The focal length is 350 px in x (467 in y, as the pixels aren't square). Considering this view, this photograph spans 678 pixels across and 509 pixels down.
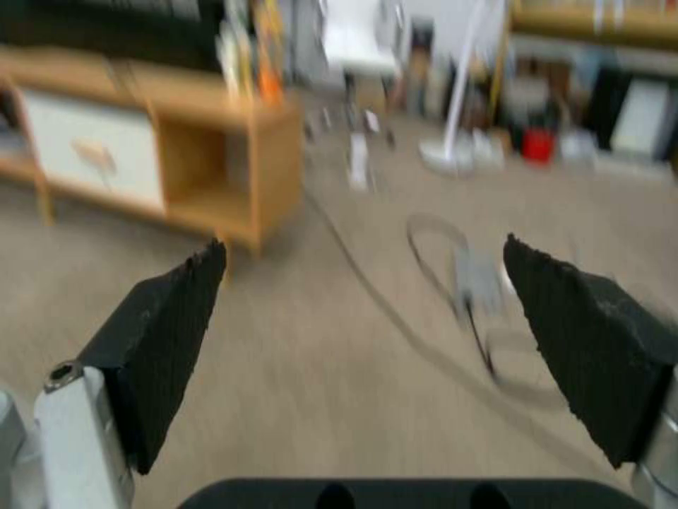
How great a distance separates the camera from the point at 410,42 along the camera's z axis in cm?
298.5

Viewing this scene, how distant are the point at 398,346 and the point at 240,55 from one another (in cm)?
75.3

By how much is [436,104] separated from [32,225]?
2.735 m

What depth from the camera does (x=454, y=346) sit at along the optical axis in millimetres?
909

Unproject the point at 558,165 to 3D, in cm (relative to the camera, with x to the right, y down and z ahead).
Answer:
(147.1, -44.4, 231.6)

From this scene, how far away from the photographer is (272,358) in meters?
0.827

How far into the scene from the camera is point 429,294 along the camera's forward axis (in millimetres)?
1074

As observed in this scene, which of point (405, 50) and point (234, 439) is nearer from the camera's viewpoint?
point (234, 439)

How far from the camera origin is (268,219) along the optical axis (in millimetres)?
953

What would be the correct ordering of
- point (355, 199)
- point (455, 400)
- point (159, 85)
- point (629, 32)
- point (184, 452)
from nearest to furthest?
point (184, 452), point (455, 400), point (159, 85), point (355, 199), point (629, 32)

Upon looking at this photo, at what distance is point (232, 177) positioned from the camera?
1192 mm

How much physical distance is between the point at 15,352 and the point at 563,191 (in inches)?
91.99

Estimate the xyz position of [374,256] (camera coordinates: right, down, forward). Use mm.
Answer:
(120, 7, 1223)

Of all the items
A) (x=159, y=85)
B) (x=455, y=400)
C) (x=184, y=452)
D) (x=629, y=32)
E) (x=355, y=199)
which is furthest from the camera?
(x=629, y=32)

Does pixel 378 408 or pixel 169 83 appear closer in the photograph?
pixel 378 408

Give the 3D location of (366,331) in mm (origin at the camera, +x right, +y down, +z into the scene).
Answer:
(68, 157, 928)

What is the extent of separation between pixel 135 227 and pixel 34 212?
1.247 ft

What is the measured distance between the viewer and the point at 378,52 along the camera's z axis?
86.71 inches

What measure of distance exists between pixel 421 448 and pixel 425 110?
2.715 m

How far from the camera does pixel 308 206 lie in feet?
4.847

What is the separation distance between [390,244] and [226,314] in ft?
2.077

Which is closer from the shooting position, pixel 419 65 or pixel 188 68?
pixel 188 68

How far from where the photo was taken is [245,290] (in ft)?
3.331
